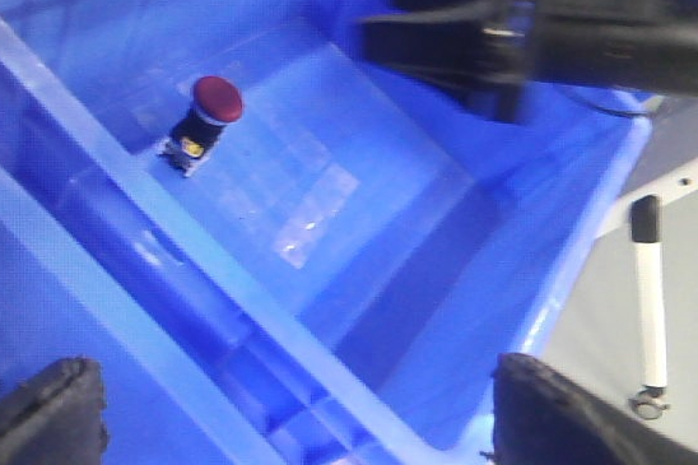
The remaining forward travel before the fingers are even with the red button at pixel <217, 100> is 13.7in.
To be aimed dead at the red button at pixel <217, 100>, I should move in my camera view up.
The lateral offset of the red button at pixel <217, 100> from the gripper fingertips is 1.8in left.
